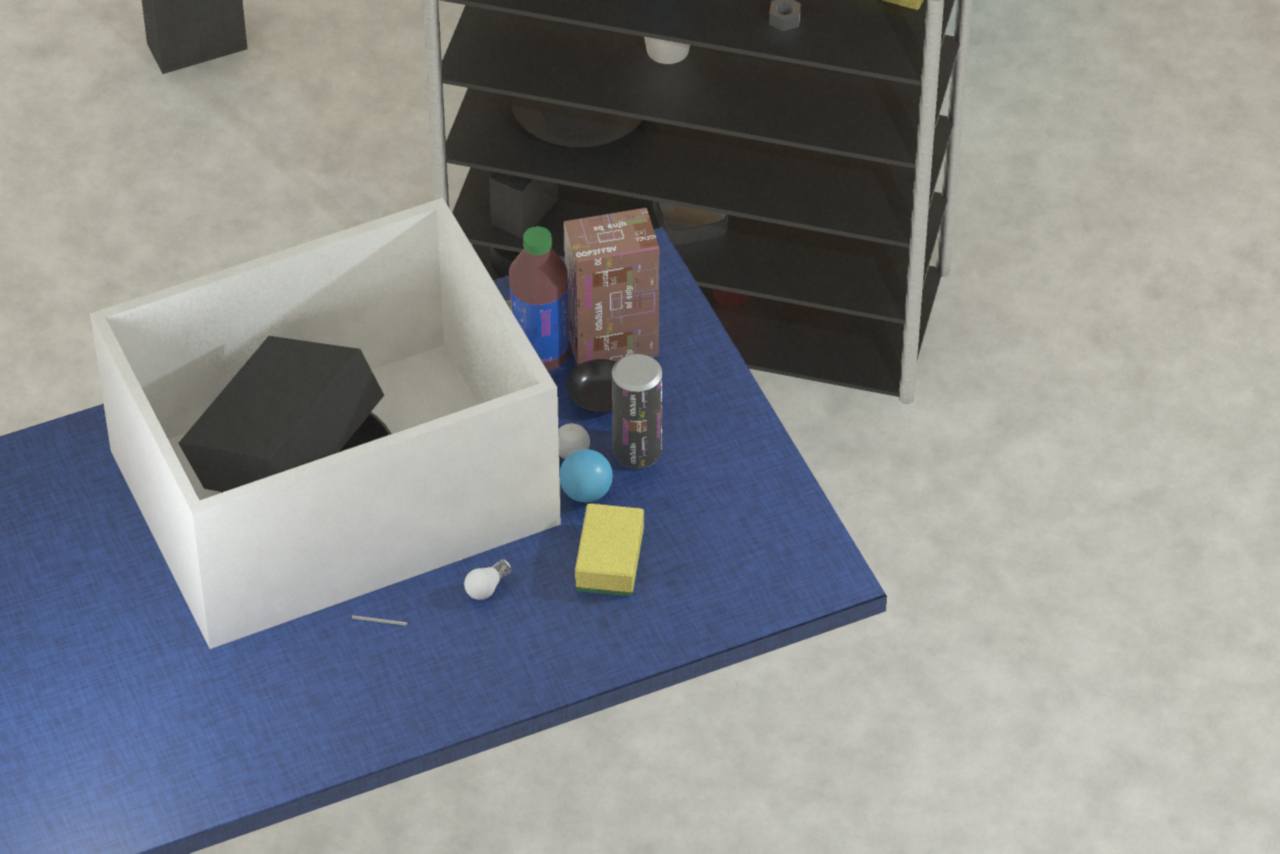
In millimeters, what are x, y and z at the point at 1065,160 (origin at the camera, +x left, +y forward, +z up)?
(-626, 5999, 392)

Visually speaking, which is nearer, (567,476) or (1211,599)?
(567,476)

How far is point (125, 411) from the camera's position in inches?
167.53

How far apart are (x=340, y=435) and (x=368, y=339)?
227 mm

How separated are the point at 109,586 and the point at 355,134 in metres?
1.840

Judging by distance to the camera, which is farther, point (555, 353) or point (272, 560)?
point (555, 353)

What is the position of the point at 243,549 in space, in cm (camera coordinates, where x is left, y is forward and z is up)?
(40.4, 415.7, -12.5)

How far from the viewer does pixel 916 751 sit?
5291 millimetres

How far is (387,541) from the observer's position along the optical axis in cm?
425.0

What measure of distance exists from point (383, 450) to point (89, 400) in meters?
1.631

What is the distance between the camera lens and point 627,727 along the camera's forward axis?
5.317 metres

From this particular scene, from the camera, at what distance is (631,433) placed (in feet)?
14.310

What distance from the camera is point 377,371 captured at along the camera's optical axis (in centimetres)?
449.9

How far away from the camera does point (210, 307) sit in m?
4.316

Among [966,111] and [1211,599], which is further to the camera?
[966,111]

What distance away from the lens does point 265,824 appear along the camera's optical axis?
13.548 ft

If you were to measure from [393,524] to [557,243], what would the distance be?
1.486 m
